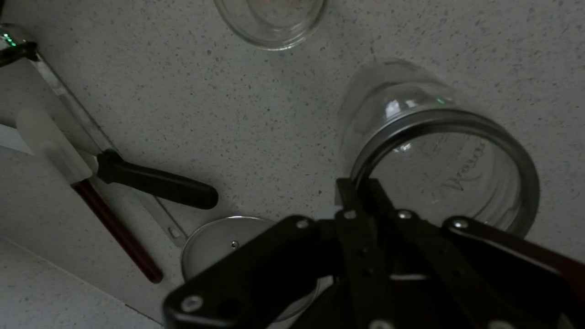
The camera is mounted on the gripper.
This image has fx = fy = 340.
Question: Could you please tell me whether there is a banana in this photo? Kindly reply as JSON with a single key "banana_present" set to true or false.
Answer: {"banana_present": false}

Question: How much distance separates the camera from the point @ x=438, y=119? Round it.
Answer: 6 inches

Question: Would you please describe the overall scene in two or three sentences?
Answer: A dimly lit, pale countertop holds several kitchen items, including a large clear glass jar and some long-handled utensils on the left. Part of another clear glass item is visible at the top, and a round lid-like object with a shiny rim sits near the bottom. Dark gripper parts reach in from the bottom edge, close to the jar.

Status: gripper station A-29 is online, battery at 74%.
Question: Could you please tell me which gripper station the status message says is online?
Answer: The status message says that gripper station A-29 is online.

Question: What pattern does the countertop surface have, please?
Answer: Fine dark speckles on pale grey

